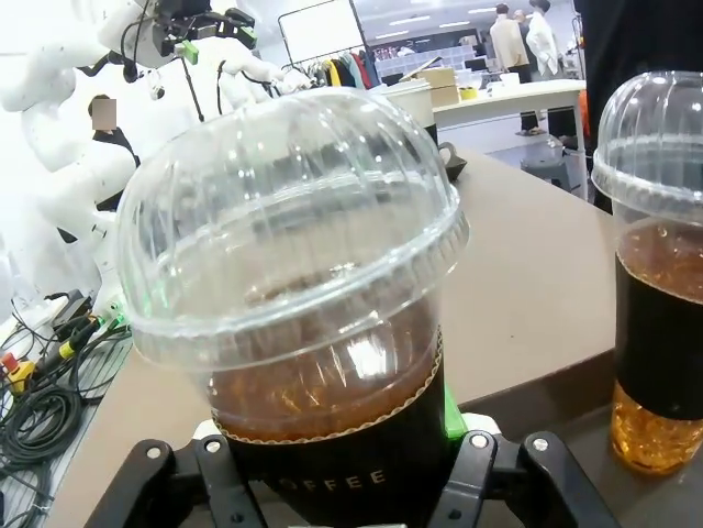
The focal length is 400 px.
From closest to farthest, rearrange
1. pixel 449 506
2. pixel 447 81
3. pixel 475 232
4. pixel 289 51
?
pixel 449 506 < pixel 475 232 < pixel 447 81 < pixel 289 51

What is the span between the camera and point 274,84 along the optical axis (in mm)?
2300

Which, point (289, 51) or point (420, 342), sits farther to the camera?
point (289, 51)

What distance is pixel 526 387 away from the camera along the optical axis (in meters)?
0.197

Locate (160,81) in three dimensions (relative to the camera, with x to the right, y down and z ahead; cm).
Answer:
(-128.9, -129.2, 225.2)

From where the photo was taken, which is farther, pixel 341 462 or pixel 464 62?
pixel 464 62

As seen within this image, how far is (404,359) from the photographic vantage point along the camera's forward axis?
0.286 feet

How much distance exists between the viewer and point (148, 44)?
465 mm

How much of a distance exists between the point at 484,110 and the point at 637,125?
74.20 inches

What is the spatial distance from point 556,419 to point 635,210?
13.8cm

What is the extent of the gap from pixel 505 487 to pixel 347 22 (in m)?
5.062

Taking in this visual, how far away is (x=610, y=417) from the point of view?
0.603 ft

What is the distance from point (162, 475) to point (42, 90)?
0.992 meters

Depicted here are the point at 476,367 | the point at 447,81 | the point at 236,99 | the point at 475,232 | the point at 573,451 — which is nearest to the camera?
the point at 573,451

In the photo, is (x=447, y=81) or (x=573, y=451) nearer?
(x=573, y=451)

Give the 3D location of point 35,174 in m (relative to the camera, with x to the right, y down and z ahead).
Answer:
(-0.682, -0.214, 0.644)

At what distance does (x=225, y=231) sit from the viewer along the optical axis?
0.078 metres

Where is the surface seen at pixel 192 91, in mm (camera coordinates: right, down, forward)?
(-1070, -1219, 2332)

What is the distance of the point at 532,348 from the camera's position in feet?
0.858

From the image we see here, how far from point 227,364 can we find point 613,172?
12.5cm

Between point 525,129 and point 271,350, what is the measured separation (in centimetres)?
545.1

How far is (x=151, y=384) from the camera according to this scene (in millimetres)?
348

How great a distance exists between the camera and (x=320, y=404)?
0.084m
